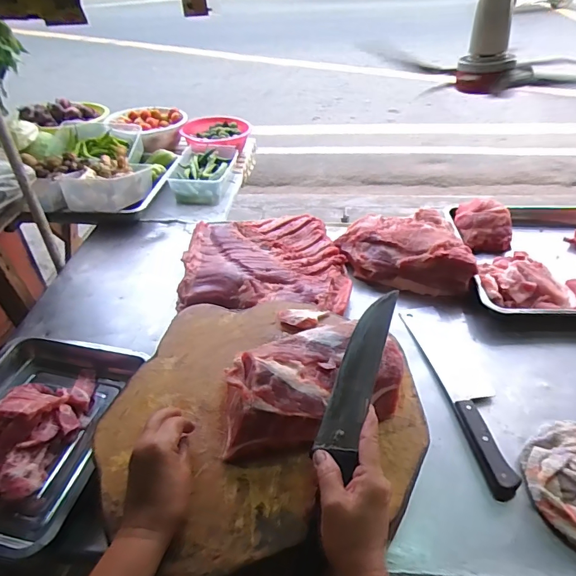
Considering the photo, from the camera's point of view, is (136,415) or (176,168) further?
(176,168)

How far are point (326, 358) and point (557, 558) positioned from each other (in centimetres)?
36.1

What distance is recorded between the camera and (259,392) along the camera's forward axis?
1.582 feet

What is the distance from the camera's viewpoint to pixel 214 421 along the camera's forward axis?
0.544 metres

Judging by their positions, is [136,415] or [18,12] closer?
[136,415]

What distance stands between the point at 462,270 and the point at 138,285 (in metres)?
0.672

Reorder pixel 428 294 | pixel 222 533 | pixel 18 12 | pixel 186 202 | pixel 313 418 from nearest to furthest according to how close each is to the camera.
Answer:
pixel 222 533, pixel 313 418, pixel 18 12, pixel 428 294, pixel 186 202

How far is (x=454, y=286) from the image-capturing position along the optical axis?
0.844m

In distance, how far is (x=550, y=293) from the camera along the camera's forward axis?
2.584ft

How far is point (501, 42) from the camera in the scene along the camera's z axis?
1.977ft

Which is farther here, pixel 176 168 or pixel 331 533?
pixel 176 168

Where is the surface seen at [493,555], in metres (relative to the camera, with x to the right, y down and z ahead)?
(0.251, 0.327, 0.514)

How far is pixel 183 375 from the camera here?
1.978 feet

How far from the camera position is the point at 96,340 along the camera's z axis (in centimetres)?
77.2

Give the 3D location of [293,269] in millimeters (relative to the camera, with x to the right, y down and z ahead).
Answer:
(11, -38, 854)

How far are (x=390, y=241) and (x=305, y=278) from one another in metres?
0.201

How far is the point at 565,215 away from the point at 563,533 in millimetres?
829

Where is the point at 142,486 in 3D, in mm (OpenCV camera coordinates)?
(-145, 198, 419)

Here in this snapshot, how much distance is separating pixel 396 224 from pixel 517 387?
41.2cm

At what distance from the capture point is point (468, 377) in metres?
0.742

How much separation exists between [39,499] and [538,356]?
2.685 feet

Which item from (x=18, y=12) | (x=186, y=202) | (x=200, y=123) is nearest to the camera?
(x=18, y=12)

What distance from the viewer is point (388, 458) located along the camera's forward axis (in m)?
0.498
